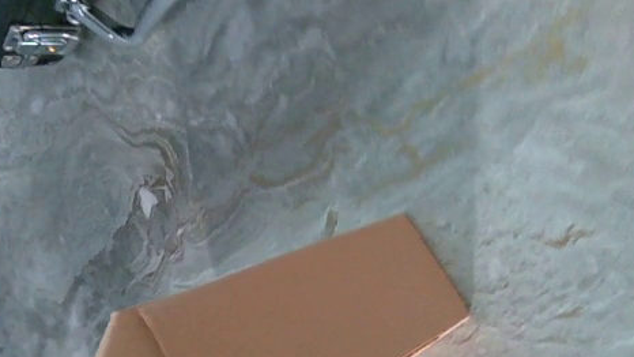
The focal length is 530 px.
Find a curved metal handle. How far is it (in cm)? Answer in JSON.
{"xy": [74, 4], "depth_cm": 26.6}
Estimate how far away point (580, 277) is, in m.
0.142
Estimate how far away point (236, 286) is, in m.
0.137
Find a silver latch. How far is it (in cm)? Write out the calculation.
Pixel: (27, 45)
Edges: (3, 46), (75, 46)
Apparent span = 75 - 3 = 72 px
Actual span ≈ 4.0 cm
Depth = focal length × actual span / apparent span = 530 × 4.0 / 72 = 29.4 cm
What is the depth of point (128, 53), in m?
0.298
